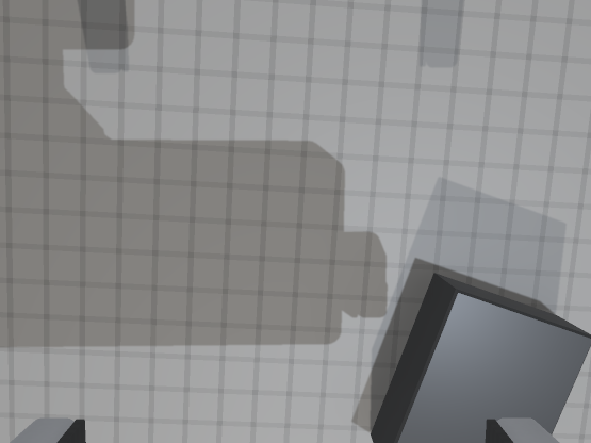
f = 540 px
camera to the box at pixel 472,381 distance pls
Around 163 mm.

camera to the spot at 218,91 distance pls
Around 174 mm.

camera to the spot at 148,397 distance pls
Around 185 mm.

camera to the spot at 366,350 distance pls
Around 186 mm.

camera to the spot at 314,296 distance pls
Around 183 mm.

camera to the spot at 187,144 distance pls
Around 175 mm.

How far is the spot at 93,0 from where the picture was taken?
Around 169 mm.

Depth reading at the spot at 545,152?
Around 180 mm.

